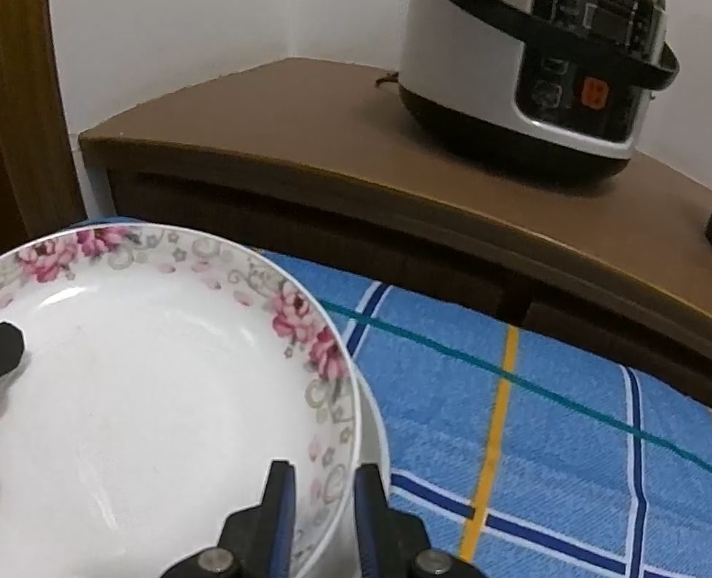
<question>What depth does the camera see the clothed table seen at (588, 448) at? Roughly is fine. Tell me briefly.</question>
<answer>Close to 18 centimetres.</answer>
<question>What's the distance to the spot at (380, 211) from the camera position? Roughly is fine. Tell me briefly.</question>
<answer>Somewhere near 27 centimetres.</answer>
<question>How much deeper does the spot at (242, 342) sit in the image than the spot at (120, 439)? Roughly is fine. Tell me briefly.</question>
<answer>4 centimetres more distance.</answer>
